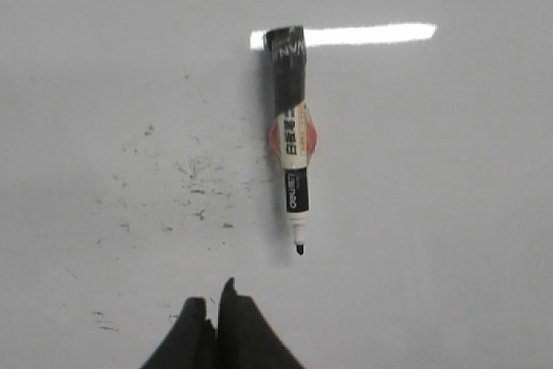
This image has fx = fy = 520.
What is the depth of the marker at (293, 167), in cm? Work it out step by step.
Actual span ≈ 13.2 cm
Edge pixels: (289, 26), (296, 250)
Span in the image = √((296 - 289)² + (250 - 26)²) = 224 px
Distance = focal length × actual span / span in the image = 520 × 13.2 / 224 = 30.6 cm
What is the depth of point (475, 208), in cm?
34.2
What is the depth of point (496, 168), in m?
0.333
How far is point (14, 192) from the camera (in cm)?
33.5
